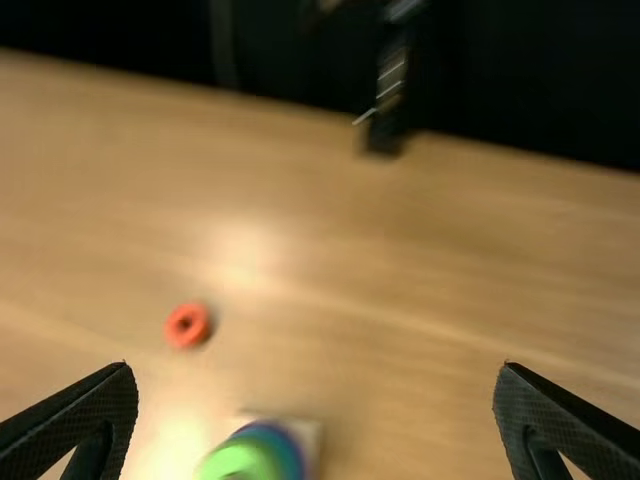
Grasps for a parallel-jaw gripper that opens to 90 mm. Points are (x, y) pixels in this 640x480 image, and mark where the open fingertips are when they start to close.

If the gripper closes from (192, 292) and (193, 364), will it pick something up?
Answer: Yes

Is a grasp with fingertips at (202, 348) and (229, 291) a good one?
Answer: No

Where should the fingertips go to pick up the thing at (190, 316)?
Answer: [[176, 357], [208, 301]]

